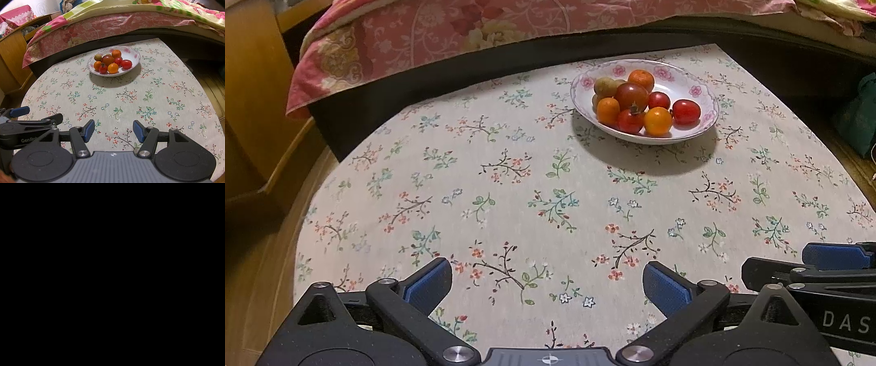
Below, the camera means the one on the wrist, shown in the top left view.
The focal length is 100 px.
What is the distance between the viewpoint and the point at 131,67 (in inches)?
12.69

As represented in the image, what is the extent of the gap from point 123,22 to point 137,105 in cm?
37.4

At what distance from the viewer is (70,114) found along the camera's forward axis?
10.66 inches

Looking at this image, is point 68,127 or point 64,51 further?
point 64,51

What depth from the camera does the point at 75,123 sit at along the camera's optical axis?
251 mm

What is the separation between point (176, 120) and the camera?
20.5 centimetres

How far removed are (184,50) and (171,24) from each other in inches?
7.91

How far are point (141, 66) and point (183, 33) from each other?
1.235 ft

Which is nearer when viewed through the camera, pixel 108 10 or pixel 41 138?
pixel 41 138

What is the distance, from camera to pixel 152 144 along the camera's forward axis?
6.7cm

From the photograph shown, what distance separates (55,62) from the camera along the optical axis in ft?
1.609

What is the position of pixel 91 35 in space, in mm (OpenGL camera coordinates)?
(-105, 287, -418)

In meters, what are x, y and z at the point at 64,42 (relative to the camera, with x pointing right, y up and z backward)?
(-0.242, 0.272, -0.426)

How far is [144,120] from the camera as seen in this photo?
22.4cm

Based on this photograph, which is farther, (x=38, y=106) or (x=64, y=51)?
(x=64, y=51)

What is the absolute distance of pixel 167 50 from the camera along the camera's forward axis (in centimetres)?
37.4

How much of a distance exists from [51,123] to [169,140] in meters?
0.131

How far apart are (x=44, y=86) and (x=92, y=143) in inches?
13.21

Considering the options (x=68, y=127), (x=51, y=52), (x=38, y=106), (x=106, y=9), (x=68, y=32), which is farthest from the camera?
(x=51, y=52)

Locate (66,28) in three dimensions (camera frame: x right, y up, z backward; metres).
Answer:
(-0.228, 0.334, -0.388)

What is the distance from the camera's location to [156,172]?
3.9 centimetres

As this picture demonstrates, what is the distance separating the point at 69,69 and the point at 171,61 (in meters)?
0.417

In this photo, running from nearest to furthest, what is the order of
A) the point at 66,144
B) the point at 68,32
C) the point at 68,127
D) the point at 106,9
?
the point at 66,144 → the point at 68,127 → the point at 106,9 → the point at 68,32
